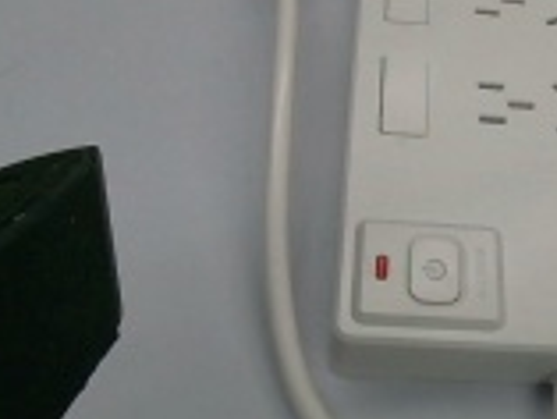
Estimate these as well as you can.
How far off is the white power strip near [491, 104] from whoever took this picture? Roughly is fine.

Estimated at 22 cm.

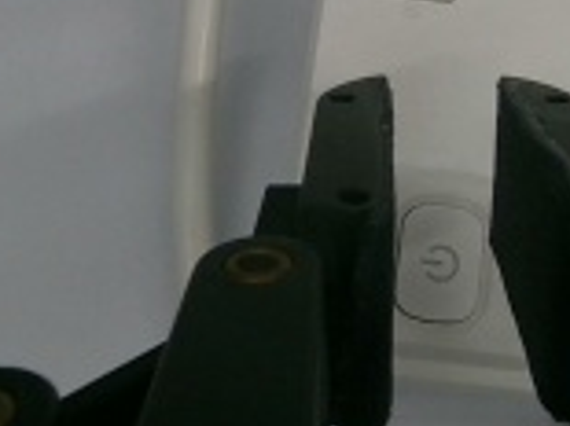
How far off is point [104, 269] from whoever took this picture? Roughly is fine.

Estimated at 15 cm.

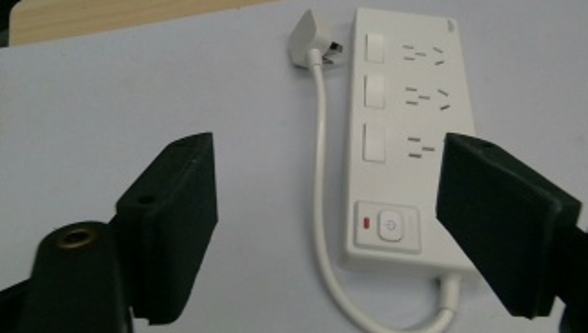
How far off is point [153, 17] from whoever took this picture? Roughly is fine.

Estimated at 37 cm.

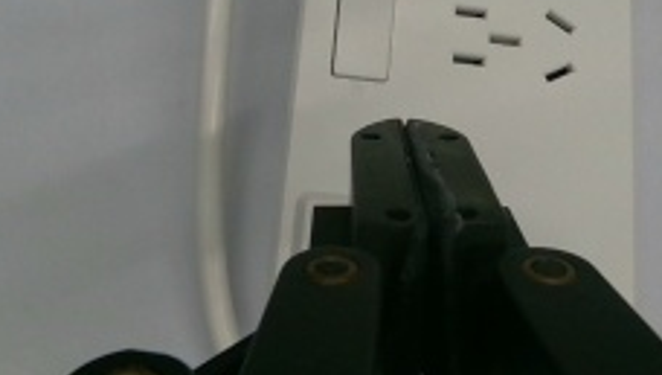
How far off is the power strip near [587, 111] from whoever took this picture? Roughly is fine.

Estimated at 15 cm.

